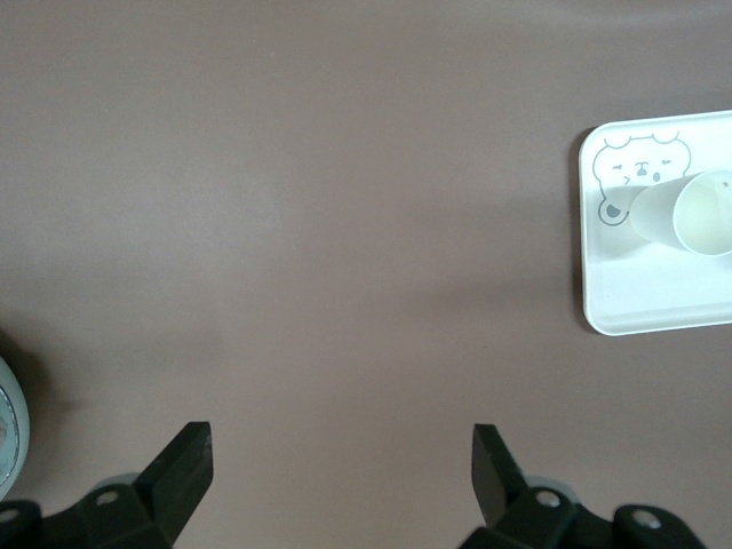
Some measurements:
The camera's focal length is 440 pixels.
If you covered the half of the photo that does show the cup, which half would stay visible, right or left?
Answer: left
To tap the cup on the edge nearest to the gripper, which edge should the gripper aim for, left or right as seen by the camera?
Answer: left
